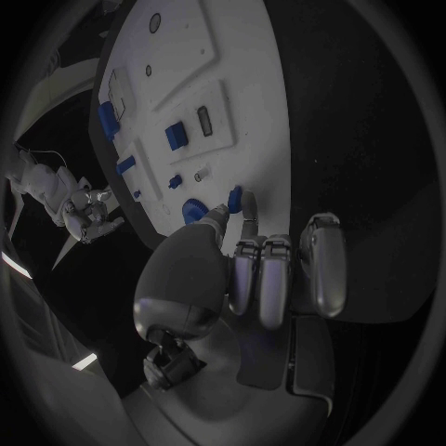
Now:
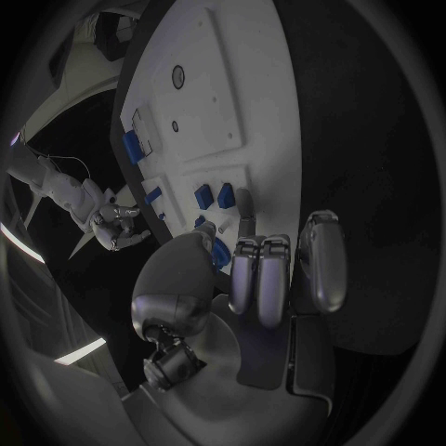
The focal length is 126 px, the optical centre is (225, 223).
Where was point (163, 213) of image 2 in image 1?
[138, 190]
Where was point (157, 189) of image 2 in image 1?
[130, 158]
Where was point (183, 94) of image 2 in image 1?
[158, 35]
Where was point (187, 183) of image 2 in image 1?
[159, 133]
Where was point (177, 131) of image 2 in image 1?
[150, 75]
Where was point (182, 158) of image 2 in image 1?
[154, 103]
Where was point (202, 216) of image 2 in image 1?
[178, 175]
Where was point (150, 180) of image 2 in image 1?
[123, 153]
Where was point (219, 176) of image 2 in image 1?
[192, 103]
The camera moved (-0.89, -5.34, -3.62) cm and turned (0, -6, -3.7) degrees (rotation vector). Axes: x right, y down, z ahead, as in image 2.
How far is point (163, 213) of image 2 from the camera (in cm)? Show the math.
Same point in image 1: (138, 190)
Lens distortion: too large to triangulate
Estimated depth ≈ 30.3 cm
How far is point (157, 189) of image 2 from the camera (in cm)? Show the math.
Same point in image 1: (130, 158)
Lens distortion: too large to triangulate
Estimated depth ≈ 24.0 cm
